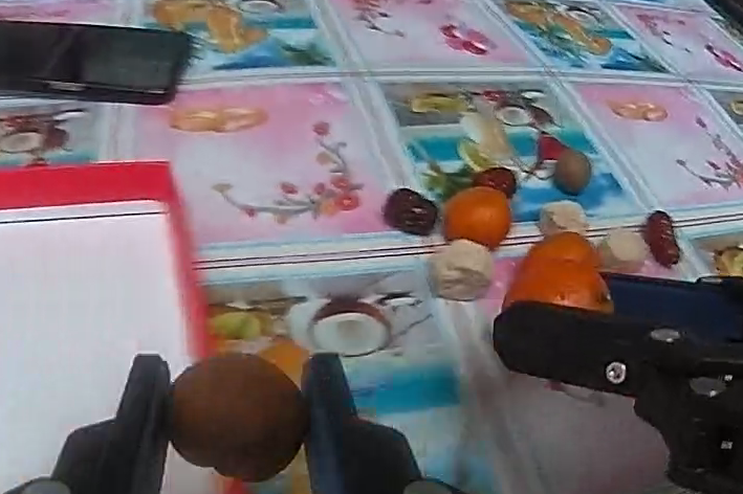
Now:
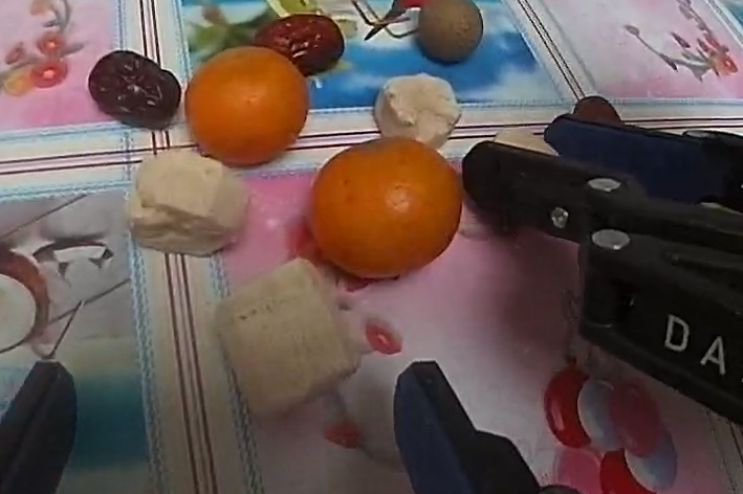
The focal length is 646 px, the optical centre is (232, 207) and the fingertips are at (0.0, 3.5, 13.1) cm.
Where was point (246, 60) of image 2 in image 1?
[481, 194]
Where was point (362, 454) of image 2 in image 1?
[573, 397]
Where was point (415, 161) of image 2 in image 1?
[577, 245]
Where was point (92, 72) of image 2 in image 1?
[386, 201]
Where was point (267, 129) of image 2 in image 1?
[496, 230]
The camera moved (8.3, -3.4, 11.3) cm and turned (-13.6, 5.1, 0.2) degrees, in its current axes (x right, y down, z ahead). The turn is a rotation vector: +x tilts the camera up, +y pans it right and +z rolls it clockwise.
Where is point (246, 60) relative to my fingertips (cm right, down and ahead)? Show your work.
In image 1: (481, 194)
Lens distortion: too large to triangulate
Depth ~ 15.7 cm
Right of the camera = (x - centre x) * depth / focal length = (246 - 232) * 15.7 / 646 = 0.3 cm
Down from the camera = (y - centre y) * depth / focal length = (60 - 207) * 15.7 / 646 = -3.6 cm
From the fingertips = (right, down, depth) - fingertips = (0.3, -3.6, 15.7) - (0.0, 3.5, 13.1) = (0.3, -7.1, 2.6) cm
If I closed now, would that point be between the fingertips? no
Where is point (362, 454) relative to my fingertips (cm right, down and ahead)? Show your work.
In image 1: (573, 397)
Lens distortion: too large to triangulate
Depth ~ 12.9 cm
Right of the camera ~ 2.8 cm
Down from the camera ~ 5.3 cm
From the fingertips = (right, down, depth) - fingertips = (2.8, 5.3, 12.9) - (0.0, 3.5, 13.1) = (2.8, 1.8, -0.2) cm
If I closed now, would that point be between the fingertips? maybe
